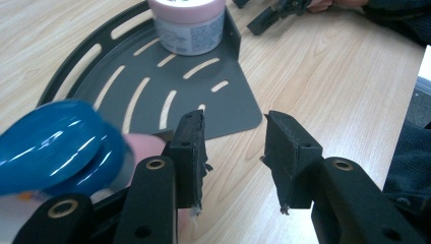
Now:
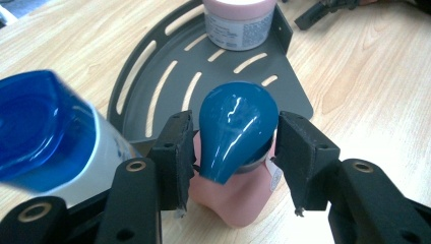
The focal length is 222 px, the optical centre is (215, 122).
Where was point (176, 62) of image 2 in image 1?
[123, 67]
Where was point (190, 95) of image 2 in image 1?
[135, 101]
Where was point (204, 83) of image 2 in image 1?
[152, 89]
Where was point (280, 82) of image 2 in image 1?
[230, 88]
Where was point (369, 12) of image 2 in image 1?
[321, 20]
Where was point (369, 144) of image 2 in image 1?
hidden
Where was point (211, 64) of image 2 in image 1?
[161, 69]
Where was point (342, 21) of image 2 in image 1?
[295, 28]
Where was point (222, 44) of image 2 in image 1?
[172, 48]
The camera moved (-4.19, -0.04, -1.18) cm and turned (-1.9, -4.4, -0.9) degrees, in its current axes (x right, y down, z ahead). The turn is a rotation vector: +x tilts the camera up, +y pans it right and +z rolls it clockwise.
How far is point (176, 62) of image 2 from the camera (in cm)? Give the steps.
Match in image 1: (123, 67)
Lens distortion: small
Without the rotation = (123, 67) rotated by (1.9, 4.4, 0.9) degrees = (143, 59)
Parallax in x = 143 − 176 = -33 px
Pixels from centre = 143 − 215 = -72 px
Depth = (focal length × move right − pixels from centre × move ahead) / parallax = (222 × (-4.19) − (-72) × (-1.18)) / (-33) = (-930.18 − 84.96) / (-33) = -1015.14 / (-33) = 30.8 cm
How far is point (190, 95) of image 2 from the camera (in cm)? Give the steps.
Match in image 1: (135, 101)
Lens distortion: small
Without the rotation = (135, 101) rotated by (1.9, 4.4, 0.9) degrees = (154, 93)
Parallax in x = 154 − 190 = -36 px
Pixels from centre = 154 − 215 = -61 px
Depth = (focal length × move right − pixels from centre × move ahead) / parallax = (222 × (-4.19) − (-61) × (-1.18)) / (-36) = (-930.18 − 71.98) / (-36) = -1002.16 / (-36) = 27.8 cm
